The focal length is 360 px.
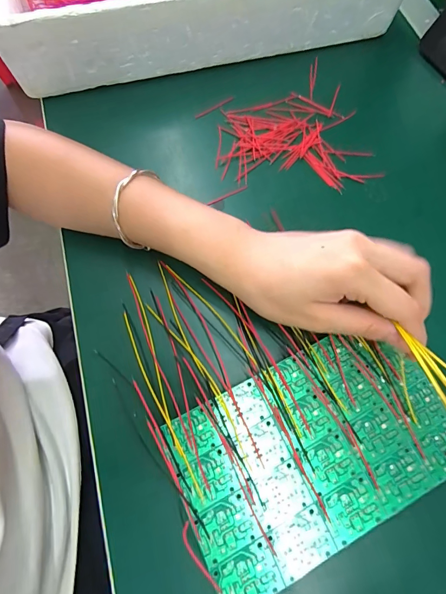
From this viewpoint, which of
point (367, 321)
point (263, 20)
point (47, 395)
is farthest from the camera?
point (47, 395)

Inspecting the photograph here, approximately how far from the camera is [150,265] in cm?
27.9

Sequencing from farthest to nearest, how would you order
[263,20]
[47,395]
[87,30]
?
[47,395], [263,20], [87,30]

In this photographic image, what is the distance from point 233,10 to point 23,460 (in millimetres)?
415

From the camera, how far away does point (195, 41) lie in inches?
11.18

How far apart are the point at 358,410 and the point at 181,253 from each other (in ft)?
0.506

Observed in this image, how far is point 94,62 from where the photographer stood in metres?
0.281

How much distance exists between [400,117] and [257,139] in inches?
6.71

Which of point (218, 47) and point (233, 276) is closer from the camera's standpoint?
point (233, 276)

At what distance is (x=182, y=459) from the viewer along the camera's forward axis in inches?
9.44

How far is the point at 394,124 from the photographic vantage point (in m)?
0.356

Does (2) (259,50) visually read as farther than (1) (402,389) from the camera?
Yes

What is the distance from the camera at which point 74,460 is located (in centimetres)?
36.7

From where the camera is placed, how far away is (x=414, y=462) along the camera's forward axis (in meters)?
0.244

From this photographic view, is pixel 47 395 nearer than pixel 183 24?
No

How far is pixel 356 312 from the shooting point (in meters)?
0.217

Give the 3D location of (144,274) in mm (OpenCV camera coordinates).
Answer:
(-61, -22, 277)

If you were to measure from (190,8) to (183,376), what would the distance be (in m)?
0.288

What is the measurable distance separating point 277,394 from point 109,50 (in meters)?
0.308

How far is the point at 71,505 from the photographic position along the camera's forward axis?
358 millimetres

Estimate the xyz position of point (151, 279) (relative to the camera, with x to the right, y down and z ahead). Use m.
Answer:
(-0.055, -0.017, 0.276)

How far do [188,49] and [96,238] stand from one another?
0.638ft

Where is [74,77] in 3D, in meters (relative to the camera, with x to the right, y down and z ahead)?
(-0.138, -0.205, 0.293)
